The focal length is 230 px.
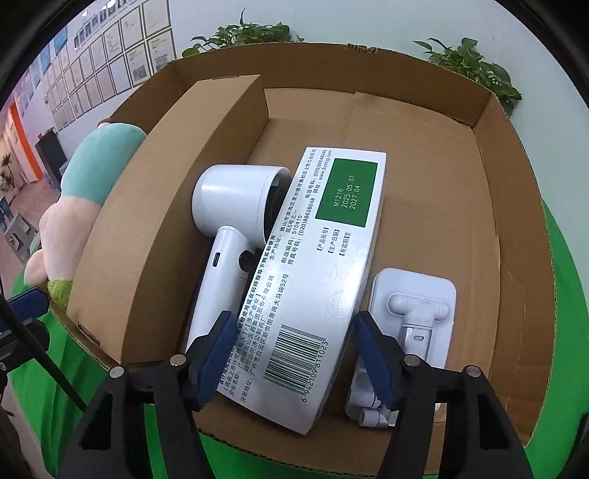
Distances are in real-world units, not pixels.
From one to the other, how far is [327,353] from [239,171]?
4.85 inches

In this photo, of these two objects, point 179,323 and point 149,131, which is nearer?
point 179,323

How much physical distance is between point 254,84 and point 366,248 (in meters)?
0.18

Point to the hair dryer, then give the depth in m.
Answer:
[236, 206], 0.138 m

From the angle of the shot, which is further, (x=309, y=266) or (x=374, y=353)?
(x=309, y=266)

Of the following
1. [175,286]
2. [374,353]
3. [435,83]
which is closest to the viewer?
[374,353]

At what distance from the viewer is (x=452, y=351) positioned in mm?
136

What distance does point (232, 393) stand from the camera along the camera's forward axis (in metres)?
0.12

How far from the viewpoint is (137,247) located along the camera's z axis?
119mm

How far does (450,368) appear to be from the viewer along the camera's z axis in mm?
132

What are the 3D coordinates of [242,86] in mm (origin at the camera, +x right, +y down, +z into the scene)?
(-47, -159, 169)

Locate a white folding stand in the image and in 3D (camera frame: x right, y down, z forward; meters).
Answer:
[412,313], at (0.078, 0.038, 0.130)

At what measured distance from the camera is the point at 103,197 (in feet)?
0.45

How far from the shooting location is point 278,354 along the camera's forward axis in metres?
0.12

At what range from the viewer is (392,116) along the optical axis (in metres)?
0.22

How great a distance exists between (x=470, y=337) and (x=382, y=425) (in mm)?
103

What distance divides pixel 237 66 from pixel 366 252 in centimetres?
30.3

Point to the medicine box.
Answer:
(324, 265)

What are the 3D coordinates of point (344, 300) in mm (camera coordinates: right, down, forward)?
(28, 25, 120)

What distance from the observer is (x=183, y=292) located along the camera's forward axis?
0.517 feet
